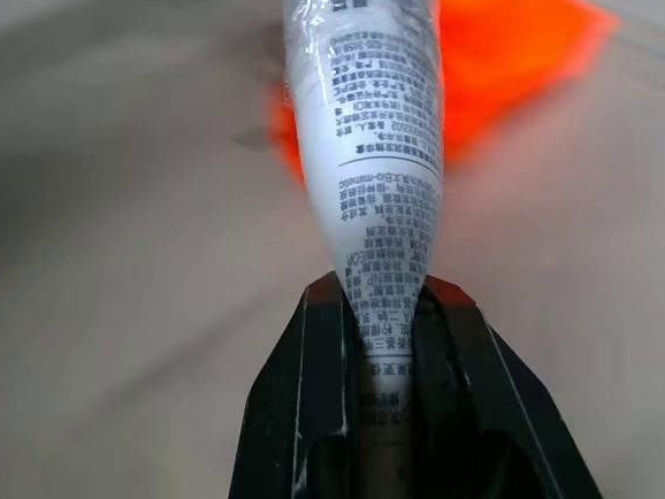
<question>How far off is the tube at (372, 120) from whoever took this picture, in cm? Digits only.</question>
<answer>8.5</answer>
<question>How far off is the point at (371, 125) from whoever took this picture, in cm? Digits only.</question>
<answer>8.5</answer>
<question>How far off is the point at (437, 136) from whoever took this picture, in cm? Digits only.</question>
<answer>9.2</answer>
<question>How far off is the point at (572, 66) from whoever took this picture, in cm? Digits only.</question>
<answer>23.4</answer>
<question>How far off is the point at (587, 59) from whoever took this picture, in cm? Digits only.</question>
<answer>23.6</answer>
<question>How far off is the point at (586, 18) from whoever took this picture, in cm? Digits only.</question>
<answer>25.3</answer>
